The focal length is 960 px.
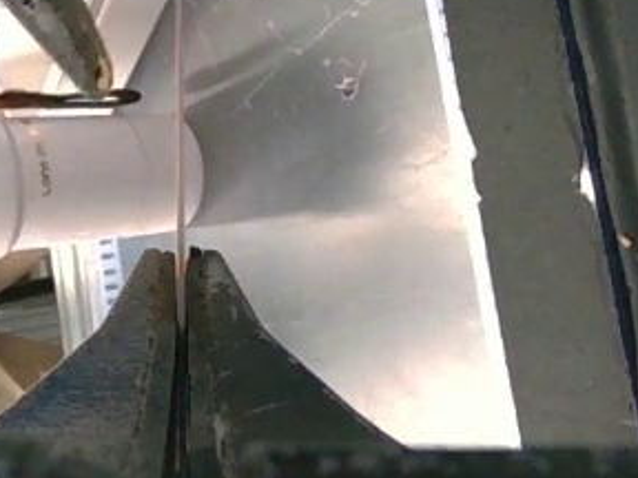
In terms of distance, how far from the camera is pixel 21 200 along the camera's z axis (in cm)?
51.2

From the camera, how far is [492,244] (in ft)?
1.380

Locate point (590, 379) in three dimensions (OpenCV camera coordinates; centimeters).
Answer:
(10.3, 5.3, 39.3)

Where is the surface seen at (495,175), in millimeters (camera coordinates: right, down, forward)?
(72, -28, 416)

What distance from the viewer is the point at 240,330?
4.19 inches

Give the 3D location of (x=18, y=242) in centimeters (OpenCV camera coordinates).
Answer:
(-17.1, 0.2, 52.6)

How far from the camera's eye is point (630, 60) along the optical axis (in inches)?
14.35

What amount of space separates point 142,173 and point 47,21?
1.457ft

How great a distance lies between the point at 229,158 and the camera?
1.875 feet

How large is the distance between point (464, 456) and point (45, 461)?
15 millimetres

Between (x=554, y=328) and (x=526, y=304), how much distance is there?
0.050 feet

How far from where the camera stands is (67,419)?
0.080 metres

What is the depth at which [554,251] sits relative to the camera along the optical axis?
0.397 m

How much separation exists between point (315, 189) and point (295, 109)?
0.045 meters

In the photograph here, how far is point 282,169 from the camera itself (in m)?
0.532

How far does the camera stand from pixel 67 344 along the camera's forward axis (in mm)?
799

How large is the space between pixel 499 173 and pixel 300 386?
332 mm

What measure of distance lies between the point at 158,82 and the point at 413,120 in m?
0.229
